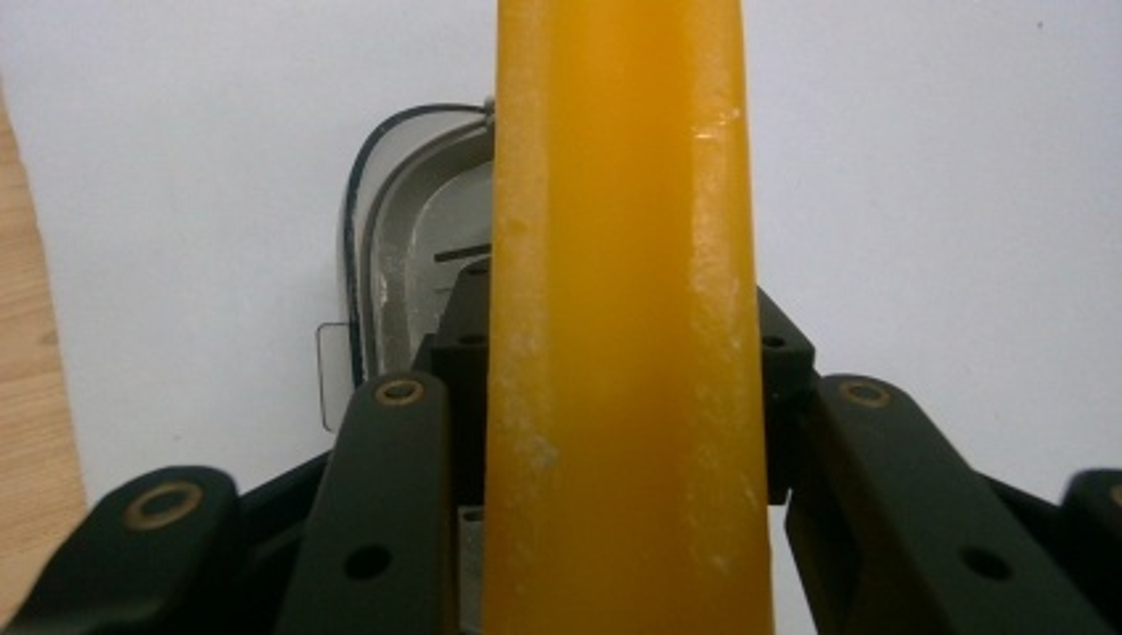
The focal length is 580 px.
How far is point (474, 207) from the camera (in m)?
0.15
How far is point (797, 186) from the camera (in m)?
0.20
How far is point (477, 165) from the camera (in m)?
0.15
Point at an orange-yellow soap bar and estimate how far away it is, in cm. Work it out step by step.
Pixel: (628, 551)
Edge pixels: (493, 317), (755, 317)
Span in the image = 755 − 493 = 262 px
Actual span ≈ 3.4 cm
Depth = focal length × actual span ÷ span in the image = 580 × 3.4 ÷ 262 = 7.5 cm
